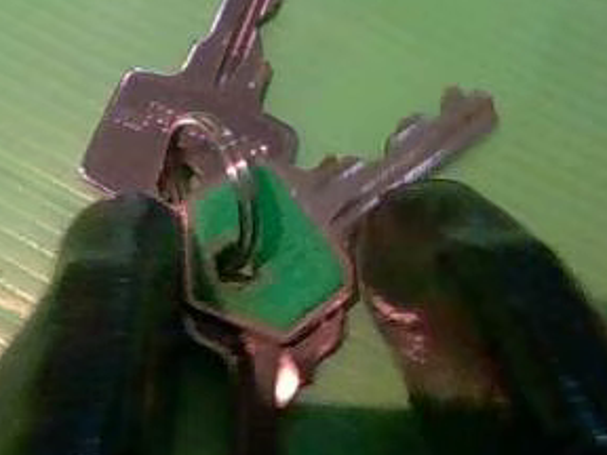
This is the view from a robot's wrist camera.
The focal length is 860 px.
Estimate the camera's range to point (338, 74). A rough figure will do.
12 centimeters
I'd like to know the distance between point (511, 281) and point (258, 399). A rough figure will do.
4 centimeters
camera to point (574, 89) distance pls
A rough figure will do.
12 centimeters
Need to know if point (258, 399) is further from the camera than point (511, 281).
Yes
distance from camera to point (241, 365)? A rough figure will do.
11 centimeters
